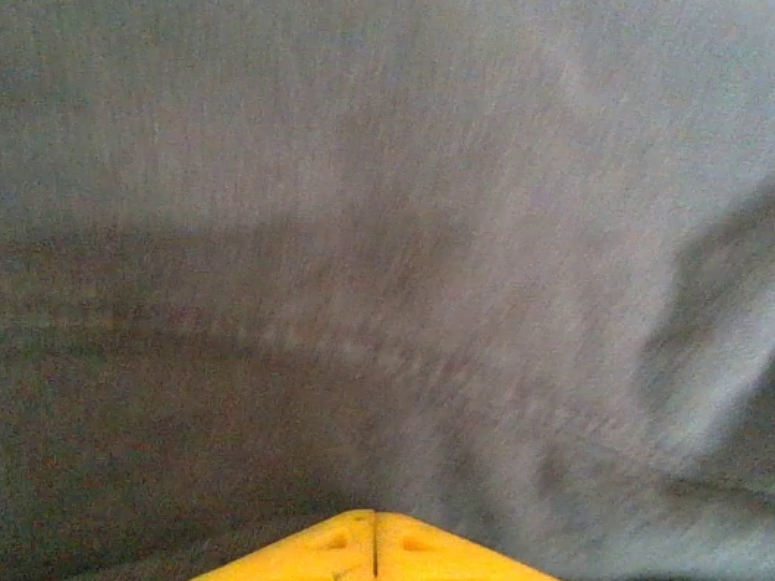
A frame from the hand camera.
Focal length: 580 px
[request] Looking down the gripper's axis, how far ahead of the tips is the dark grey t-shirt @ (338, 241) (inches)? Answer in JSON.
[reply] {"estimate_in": 1.0}
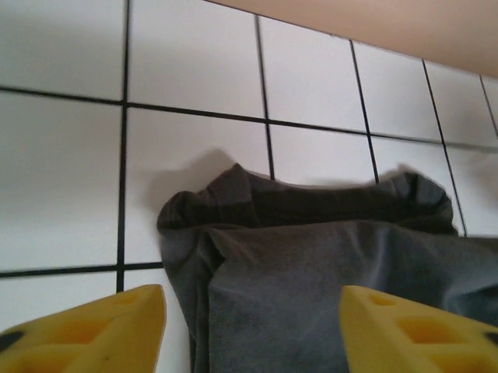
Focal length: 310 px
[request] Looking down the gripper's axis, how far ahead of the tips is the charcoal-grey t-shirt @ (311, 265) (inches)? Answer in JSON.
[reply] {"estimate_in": 2.2}
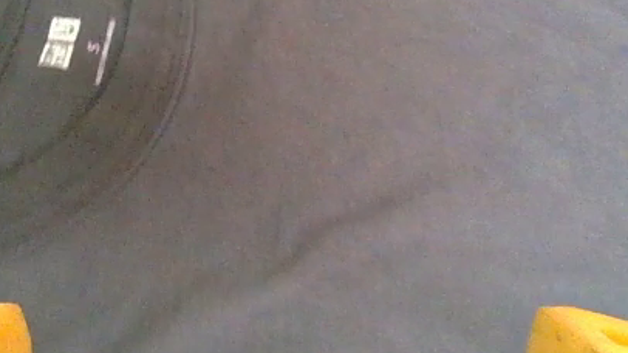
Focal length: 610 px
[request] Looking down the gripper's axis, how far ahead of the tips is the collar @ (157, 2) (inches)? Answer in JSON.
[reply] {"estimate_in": 6.6}
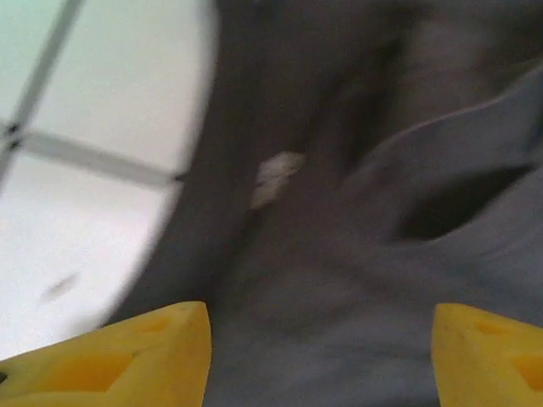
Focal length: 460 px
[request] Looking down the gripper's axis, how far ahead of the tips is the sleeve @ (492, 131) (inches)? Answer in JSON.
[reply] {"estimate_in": 4.9}
